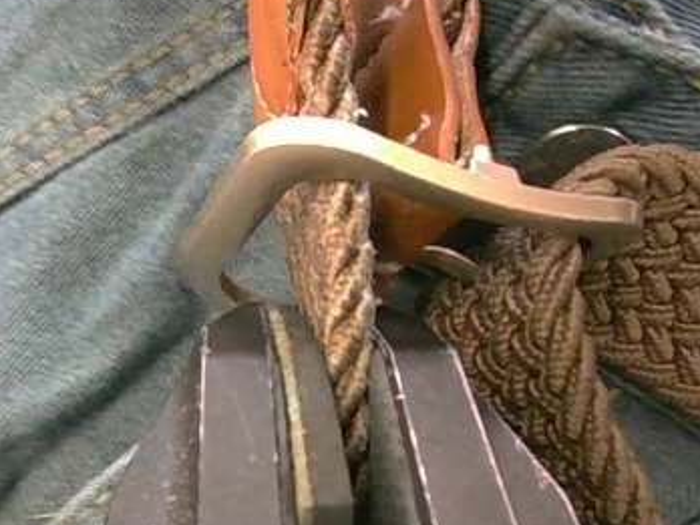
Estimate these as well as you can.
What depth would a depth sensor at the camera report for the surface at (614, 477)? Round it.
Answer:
Roughly 3 inches
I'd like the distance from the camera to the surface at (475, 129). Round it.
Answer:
Roughly 3 inches
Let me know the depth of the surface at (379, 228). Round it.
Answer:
Roughly 3 inches
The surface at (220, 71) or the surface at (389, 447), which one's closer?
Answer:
The surface at (389, 447)
